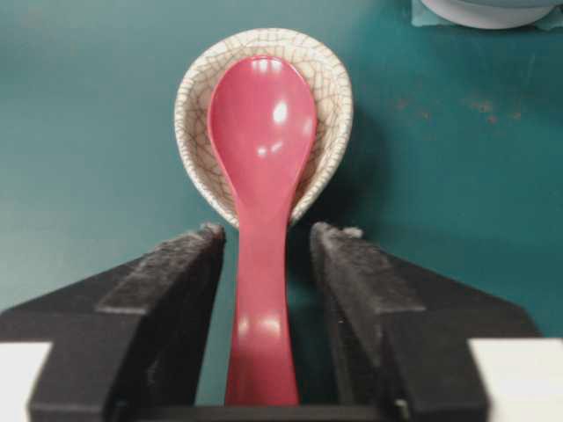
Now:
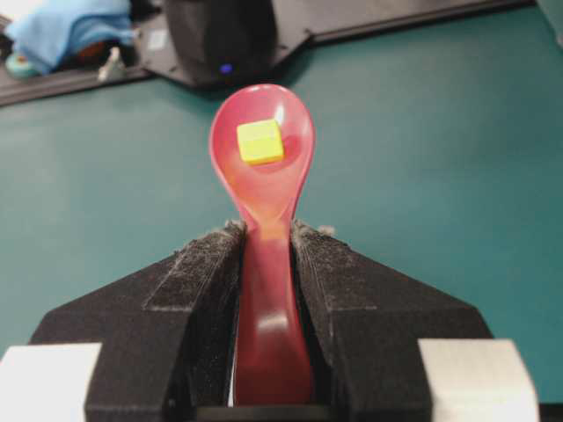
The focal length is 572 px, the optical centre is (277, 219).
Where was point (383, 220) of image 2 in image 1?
out of view
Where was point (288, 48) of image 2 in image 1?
out of view
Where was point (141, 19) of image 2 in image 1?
out of view
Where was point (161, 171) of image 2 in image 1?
out of view
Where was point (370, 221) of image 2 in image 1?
out of view
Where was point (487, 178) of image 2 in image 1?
out of view
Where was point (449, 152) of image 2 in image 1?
out of view
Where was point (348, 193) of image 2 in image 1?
out of view
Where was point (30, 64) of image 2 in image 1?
out of view
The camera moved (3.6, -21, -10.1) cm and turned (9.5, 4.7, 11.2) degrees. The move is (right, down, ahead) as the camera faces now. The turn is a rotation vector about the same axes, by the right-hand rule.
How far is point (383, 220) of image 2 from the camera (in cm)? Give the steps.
Same point in image 1: out of view, so can't triangulate
Depth by eye ~ 48.8 cm
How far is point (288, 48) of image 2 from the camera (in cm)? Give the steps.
Same point in image 1: out of view, so can't triangulate
Depth by eye ~ 64.1 cm
